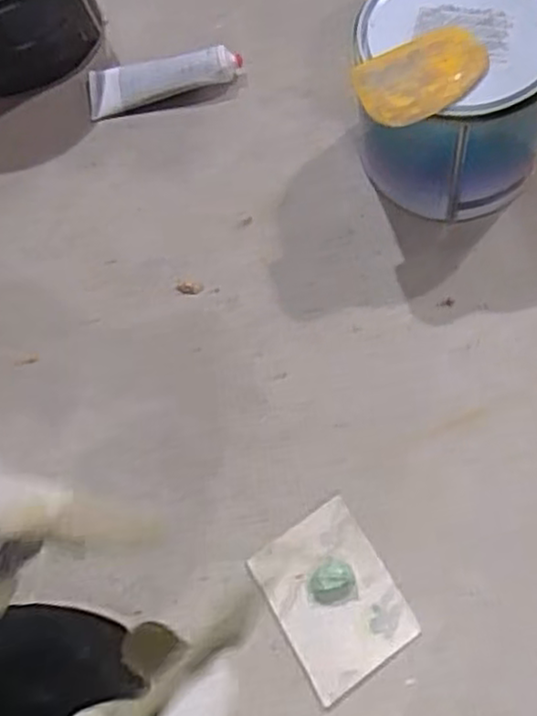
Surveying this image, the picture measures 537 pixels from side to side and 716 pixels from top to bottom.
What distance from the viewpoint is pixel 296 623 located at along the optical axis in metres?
0.513

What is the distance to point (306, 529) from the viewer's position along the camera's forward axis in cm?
52.9

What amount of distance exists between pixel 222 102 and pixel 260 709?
47.9 cm

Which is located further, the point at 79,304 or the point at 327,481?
the point at 79,304

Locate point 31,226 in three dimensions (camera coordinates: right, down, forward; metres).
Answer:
(-0.200, -0.116, 0.639)

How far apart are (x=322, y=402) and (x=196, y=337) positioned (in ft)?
0.373

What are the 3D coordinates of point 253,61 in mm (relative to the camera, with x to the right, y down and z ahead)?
(-16, -287, 667)

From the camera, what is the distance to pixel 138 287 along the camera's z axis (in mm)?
607

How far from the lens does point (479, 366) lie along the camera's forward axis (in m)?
0.546

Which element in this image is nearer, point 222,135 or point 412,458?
point 412,458

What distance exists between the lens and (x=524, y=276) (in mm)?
560

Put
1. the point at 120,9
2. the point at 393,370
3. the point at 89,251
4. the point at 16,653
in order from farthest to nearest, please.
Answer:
the point at 120,9
the point at 89,251
the point at 393,370
the point at 16,653

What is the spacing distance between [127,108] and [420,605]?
1.577ft

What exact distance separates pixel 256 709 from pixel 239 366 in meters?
0.221

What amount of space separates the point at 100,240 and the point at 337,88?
0.254m

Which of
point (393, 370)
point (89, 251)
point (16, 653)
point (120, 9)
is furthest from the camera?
point (120, 9)

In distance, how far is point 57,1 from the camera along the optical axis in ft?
2.006

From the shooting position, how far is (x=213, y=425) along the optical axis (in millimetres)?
563

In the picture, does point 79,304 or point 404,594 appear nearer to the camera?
point 404,594

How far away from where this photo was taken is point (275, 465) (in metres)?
0.548

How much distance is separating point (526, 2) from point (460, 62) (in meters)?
0.079

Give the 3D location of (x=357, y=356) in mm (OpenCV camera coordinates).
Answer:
(70, -3, 562)

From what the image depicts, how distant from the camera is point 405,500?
524 mm
